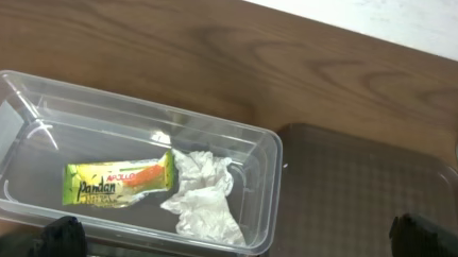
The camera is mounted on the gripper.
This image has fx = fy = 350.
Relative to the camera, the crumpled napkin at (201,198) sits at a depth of forty centimetres.
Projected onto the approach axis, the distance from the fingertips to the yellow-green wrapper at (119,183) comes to twenty-six centimetres.
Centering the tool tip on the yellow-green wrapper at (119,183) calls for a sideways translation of fourteen centimetres left.
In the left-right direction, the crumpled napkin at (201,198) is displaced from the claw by four centimetres left.
